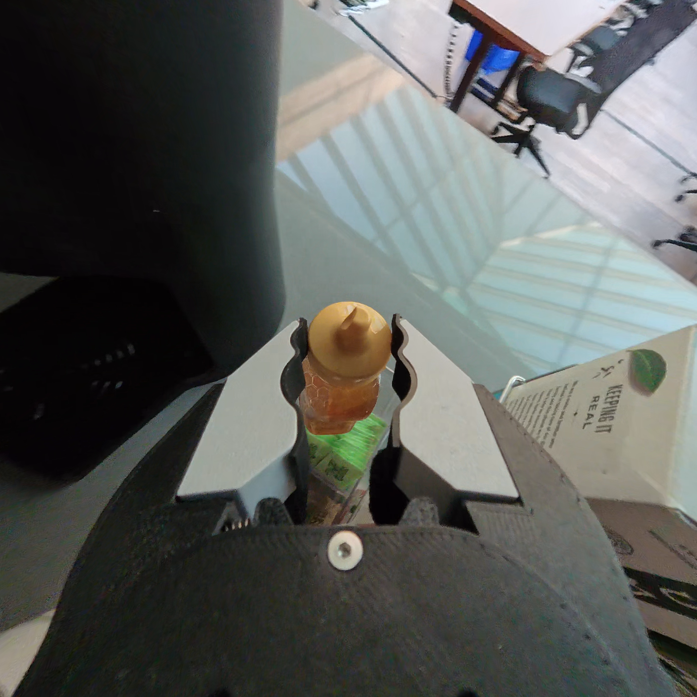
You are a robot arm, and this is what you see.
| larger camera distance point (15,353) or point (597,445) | point (15,353) |
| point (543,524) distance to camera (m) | 0.057 |
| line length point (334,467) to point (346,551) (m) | 0.239 |
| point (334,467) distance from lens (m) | 0.278 |
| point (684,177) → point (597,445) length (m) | 4.638 |
